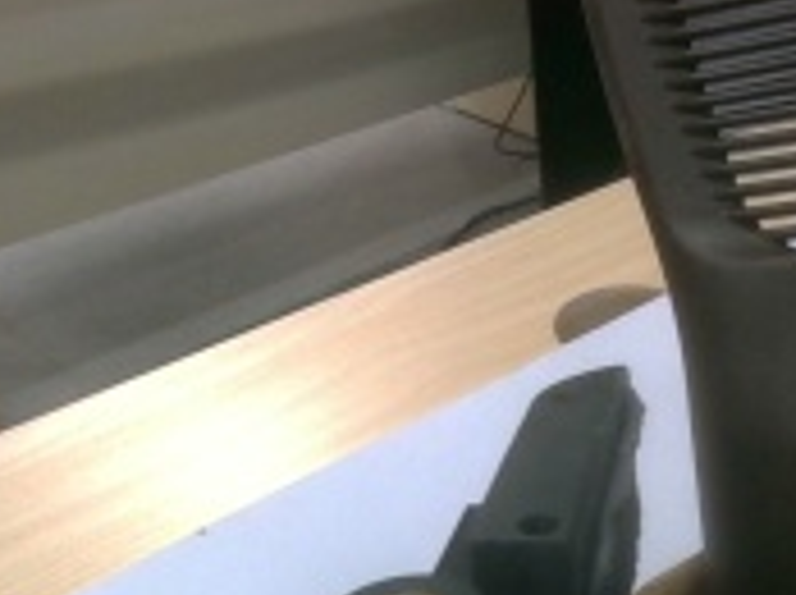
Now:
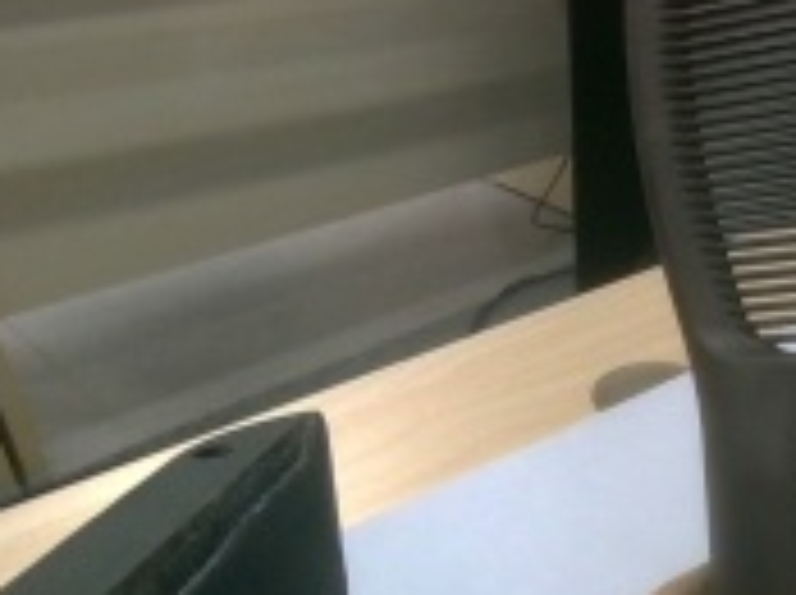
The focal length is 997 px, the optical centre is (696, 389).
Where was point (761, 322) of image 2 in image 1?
[768, 210]
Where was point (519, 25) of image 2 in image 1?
out of view
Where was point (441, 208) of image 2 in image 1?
[399, 137]
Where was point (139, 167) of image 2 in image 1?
[66, 101]
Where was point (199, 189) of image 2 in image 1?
[133, 124]
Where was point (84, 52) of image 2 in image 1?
out of view
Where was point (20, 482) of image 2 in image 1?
out of view
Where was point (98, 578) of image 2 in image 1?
on the gripper
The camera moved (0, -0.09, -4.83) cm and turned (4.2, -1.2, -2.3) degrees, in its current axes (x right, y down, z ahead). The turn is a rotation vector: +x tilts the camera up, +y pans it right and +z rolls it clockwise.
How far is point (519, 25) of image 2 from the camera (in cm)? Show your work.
Same point in image 1: out of view, so can't triangulate
Depth ≈ 152.2 cm
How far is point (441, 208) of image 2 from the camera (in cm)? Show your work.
Same point in image 1: (399, 137)
Lens distortion: small
With the camera's turn undone = (399, 137) rotated by (-4.2, 1.2, 2.3) degrees = (435, 204)
Disparity in x = 435 − 441 = -6 px, too small to triangulate
Depth ≈ 205.1 cm
